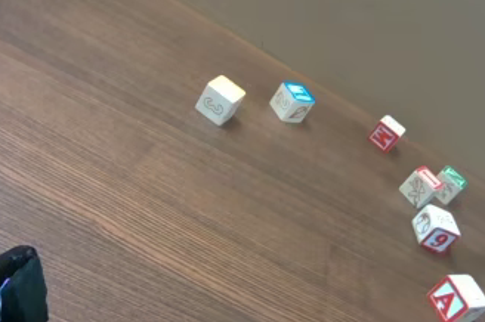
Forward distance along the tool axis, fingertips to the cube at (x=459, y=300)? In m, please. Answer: Approx. 0.20 metres.
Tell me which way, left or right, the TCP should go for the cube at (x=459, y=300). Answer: Right.
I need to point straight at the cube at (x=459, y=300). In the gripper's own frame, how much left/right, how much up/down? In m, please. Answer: 0.14 metres to the right and 0.24 metres down.
